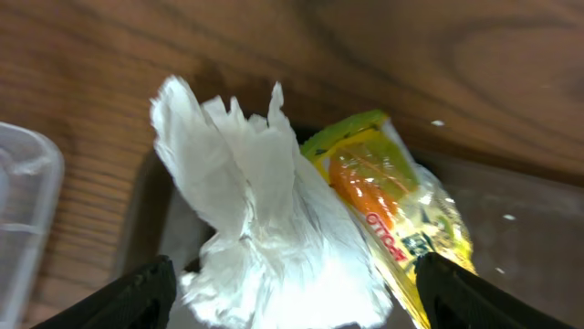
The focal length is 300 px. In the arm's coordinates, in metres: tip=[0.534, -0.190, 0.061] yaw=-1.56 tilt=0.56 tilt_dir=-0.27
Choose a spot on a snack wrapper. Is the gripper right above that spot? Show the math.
Snack wrapper: at (396, 199)
Spot straight below the gripper: (277, 247)
Offset right in the image ≈ 0.061 m
Offset up in the image ≈ 0.021 m
Image right, in the arm's axes = (cos(yaw), sin(yaw)) = (cos(-1.56), sin(-1.56)) = (0.011, -1.000)
Image up, in the arm's axes = (-sin(yaw), cos(yaw)) = (1.000, 0.011)
Move = offset right × image right + offset up × image up = 0.061 × (0.011, -1.000) + 0.021 × (1.000, 0.011) = (0.022, -0.061) m
New position = tip + move = (0.534, -0.190) + (0.022, -0.061) = (0.556, -0.251) m
Distance to move = √(0.022² + (-0.061)²) = 0.065 m
Lined up (within 0.02 m)? 0.065 ≥ 0.02, so no
